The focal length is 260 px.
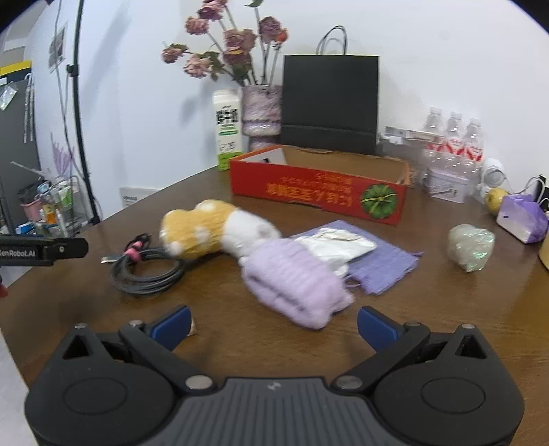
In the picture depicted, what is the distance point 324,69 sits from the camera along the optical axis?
503mm

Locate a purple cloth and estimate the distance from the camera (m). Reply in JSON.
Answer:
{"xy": [384, 261], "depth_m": 0.277}

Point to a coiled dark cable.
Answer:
(147, 268)

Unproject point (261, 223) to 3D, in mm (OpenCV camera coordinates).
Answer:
(-15, -26, 276)

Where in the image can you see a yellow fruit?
(495,199)

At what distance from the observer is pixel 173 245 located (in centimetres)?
24.3

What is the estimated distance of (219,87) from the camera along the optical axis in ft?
2.383

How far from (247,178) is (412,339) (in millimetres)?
428

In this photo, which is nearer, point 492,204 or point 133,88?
point 492,204

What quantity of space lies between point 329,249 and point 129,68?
3.937ft

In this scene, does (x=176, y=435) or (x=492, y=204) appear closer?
(x=176, y=435)

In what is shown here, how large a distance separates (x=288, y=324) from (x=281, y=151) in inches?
20.54

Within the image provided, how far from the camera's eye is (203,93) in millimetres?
755

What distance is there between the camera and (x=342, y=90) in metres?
0.510

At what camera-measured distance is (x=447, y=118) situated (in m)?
0.510

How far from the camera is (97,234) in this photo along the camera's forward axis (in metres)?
0.366

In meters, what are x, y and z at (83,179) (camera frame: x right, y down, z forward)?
(-0.653, -0.229, 0.664)

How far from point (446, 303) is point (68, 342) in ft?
0.979

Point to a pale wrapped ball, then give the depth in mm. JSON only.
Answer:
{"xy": [471, 245], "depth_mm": 242}

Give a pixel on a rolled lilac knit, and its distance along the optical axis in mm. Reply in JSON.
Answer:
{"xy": [295, 281], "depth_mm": 199}

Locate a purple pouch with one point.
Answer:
(521, 220)

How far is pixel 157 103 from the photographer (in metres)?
0.841

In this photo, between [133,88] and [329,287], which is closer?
[329,287]
